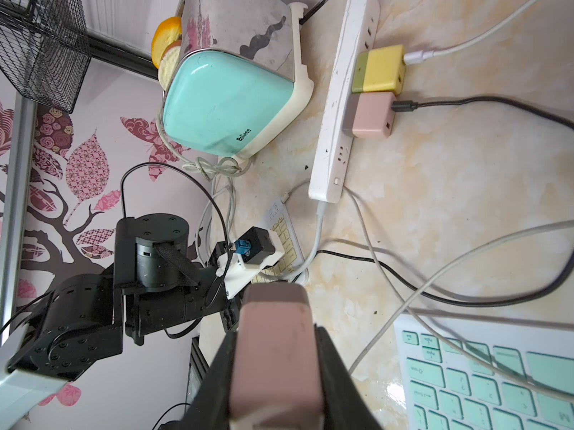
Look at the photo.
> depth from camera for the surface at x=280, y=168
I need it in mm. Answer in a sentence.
From the lens, the surface at x=280, y=168 is about 443 millimeters away.
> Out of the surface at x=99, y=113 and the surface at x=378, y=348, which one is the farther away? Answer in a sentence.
When the surface at x=99, y=113 and the surface at x=378, y=348 are compared by camera distance, the farther is the surface at x=99, y=113.
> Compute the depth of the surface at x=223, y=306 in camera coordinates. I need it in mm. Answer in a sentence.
From the lens, the surface at x=223, y=306 is about 313 millimeters away.
